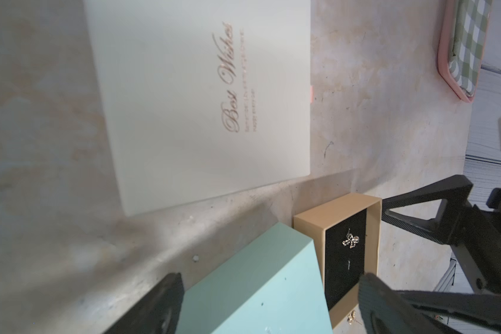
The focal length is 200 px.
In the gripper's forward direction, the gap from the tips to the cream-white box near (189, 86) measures 17 millimeters.
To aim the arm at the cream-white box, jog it 28 millimeters to the left and 79 millimeters up.
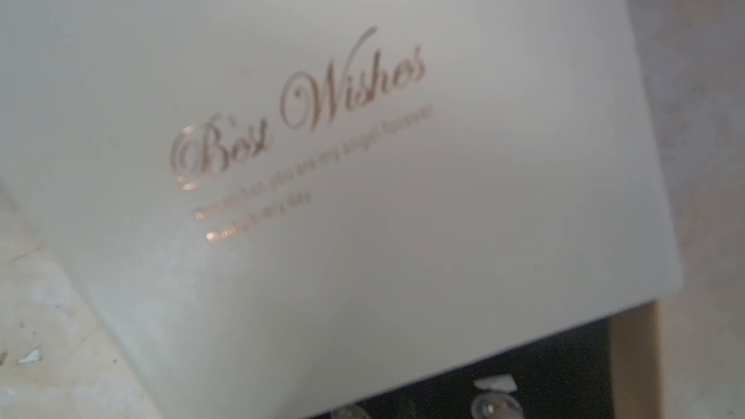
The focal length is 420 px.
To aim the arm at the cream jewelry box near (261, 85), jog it 13 millimeters to the left and 71 millimeters up.
